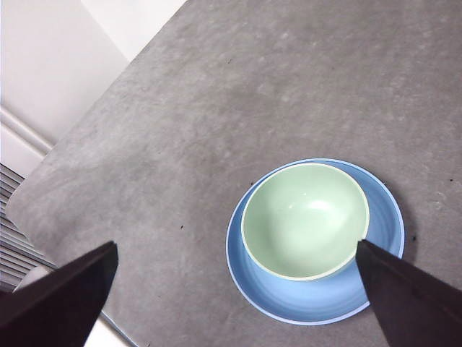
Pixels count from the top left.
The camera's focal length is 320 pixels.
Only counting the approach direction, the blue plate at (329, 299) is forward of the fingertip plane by 163 mm.
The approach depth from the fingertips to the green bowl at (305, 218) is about 253 mm.
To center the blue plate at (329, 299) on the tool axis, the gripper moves 95 mm right and 173 mm down.
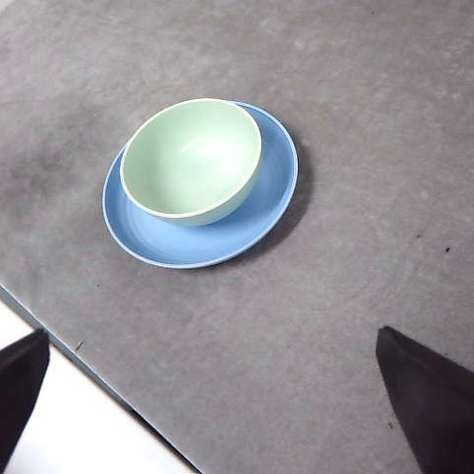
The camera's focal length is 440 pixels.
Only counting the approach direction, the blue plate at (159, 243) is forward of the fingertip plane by 298 mm.
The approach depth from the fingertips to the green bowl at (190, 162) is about 354 mm.
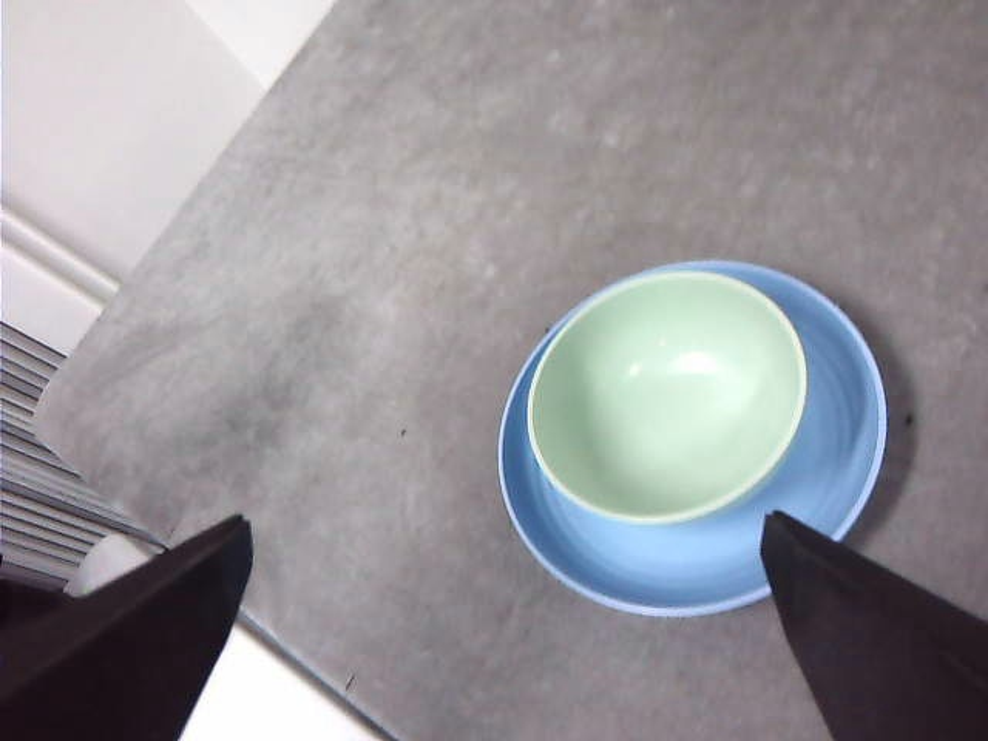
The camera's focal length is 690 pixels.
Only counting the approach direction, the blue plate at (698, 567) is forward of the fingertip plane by 177 mm.
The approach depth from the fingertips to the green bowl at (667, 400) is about 259 mm.
